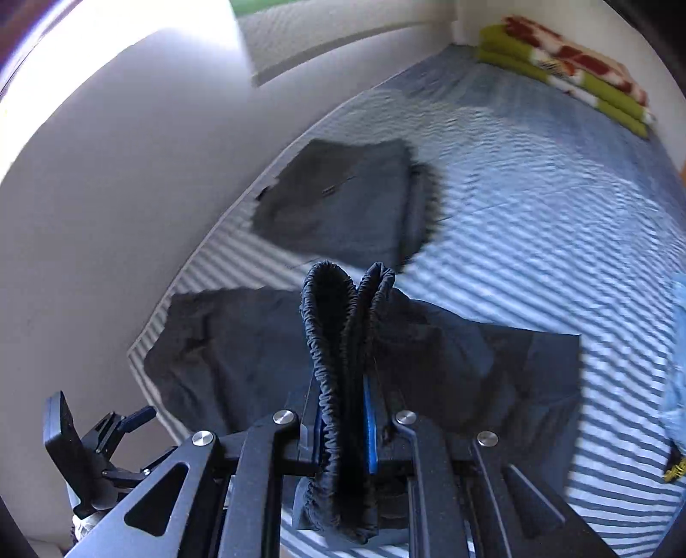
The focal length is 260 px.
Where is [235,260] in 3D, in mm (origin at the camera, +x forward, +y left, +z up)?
(384, 168, 58)

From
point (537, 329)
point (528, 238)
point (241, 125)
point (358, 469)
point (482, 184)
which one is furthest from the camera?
point (241, 125)

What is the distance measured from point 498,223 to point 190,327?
46.6 cm

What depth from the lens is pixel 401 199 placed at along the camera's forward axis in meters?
0.340

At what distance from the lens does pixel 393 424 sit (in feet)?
0.235

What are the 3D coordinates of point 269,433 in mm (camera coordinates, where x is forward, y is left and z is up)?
(68, 22, -39)

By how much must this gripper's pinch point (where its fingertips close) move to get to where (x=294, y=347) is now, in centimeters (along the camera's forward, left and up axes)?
(16.5, 5.7, -1.9)

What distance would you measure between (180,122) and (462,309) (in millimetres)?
540

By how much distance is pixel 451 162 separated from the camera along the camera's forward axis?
0.385 m

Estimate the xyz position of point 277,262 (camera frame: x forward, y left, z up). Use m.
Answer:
(0.363, 0.094, 0.049)

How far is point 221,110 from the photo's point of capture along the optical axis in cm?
38.0

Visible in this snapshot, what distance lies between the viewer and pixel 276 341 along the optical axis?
303 millimetres

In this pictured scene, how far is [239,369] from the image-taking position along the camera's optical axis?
0.299 meters

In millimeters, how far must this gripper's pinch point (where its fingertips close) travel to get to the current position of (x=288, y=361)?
176

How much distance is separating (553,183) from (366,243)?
1.191 feet

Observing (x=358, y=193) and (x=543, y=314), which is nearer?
(x=543, y=314)

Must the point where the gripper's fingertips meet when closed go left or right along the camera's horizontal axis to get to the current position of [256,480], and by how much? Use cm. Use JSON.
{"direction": "left", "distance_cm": 2.2}

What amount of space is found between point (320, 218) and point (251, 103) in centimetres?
34.3

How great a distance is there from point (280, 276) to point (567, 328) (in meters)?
0.379

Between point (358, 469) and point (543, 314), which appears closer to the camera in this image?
point (358, 469)

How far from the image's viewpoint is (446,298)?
29.0cm

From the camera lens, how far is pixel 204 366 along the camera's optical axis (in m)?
0.308

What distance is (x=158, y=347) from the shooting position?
34.3 cm

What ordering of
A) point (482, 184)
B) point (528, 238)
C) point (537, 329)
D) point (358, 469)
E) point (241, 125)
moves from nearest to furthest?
point (358, 469) → point (537, 329) → point (528, 238) → point (482, 184) → point (241, 125)

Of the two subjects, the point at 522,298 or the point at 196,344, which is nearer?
the point at 522,298

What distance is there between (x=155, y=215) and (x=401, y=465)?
21.07 inches

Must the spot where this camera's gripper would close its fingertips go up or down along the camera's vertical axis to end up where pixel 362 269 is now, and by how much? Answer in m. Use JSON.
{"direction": "up", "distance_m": 0.071}
